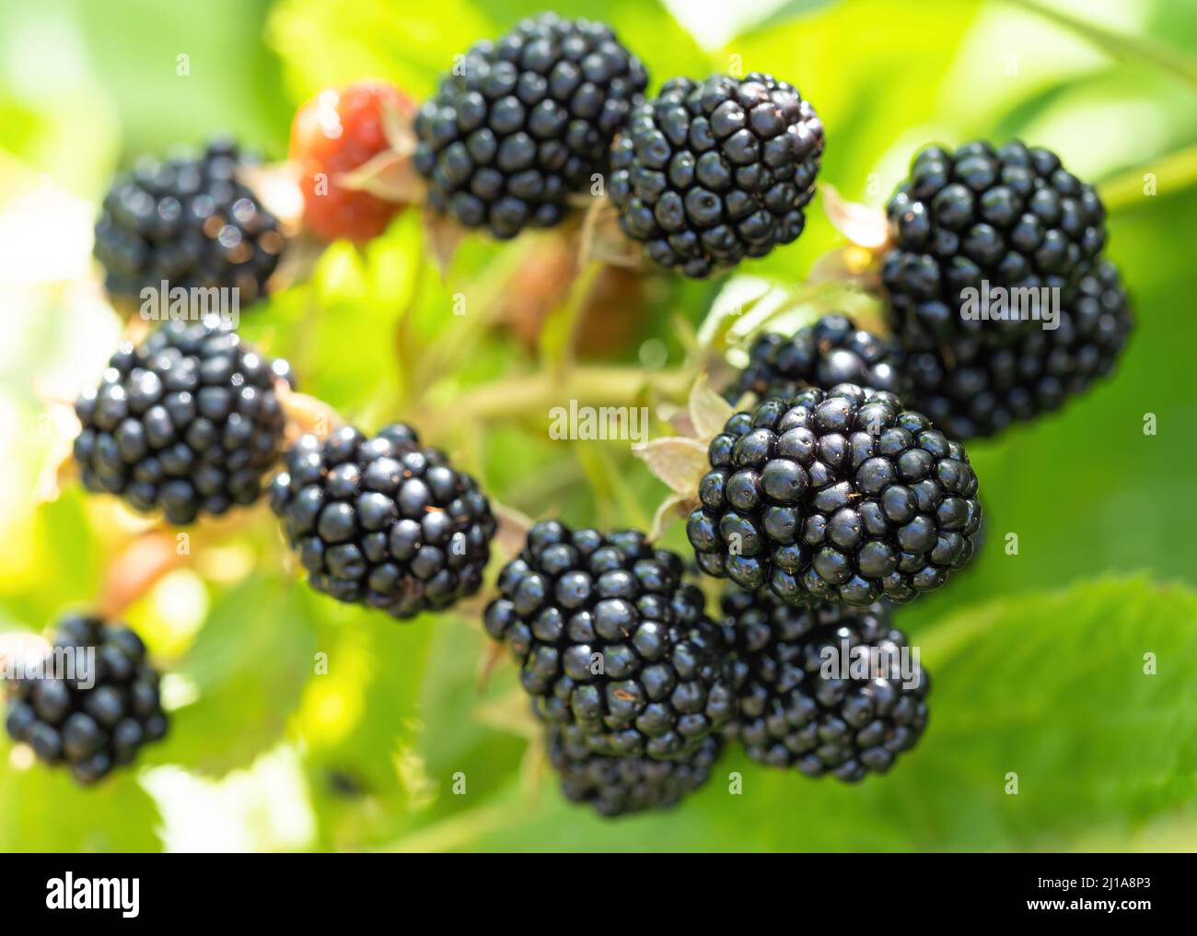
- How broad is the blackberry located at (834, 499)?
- 1.8 centimetres
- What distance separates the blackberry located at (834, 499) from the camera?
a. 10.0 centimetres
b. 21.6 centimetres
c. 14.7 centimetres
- c
